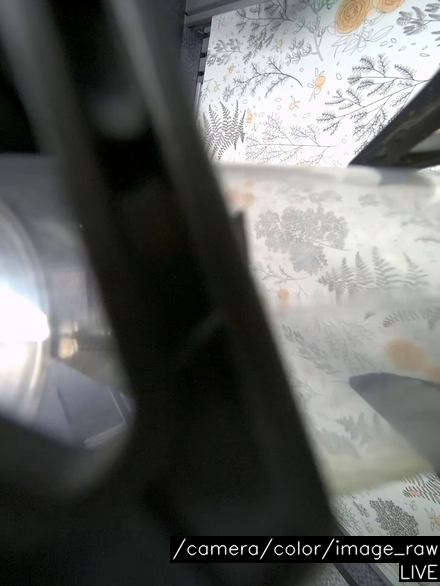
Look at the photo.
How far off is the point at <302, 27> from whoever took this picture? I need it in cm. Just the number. 30.7
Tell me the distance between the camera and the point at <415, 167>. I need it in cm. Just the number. 8.3
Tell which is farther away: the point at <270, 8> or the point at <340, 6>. point at <270, 8>
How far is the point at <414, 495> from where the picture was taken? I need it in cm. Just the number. 34.0
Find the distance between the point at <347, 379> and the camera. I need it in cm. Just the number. 20.0
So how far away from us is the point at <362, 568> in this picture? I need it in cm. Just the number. 43.4
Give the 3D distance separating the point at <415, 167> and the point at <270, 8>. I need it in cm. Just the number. 44.2
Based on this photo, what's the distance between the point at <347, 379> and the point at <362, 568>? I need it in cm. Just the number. 47.0
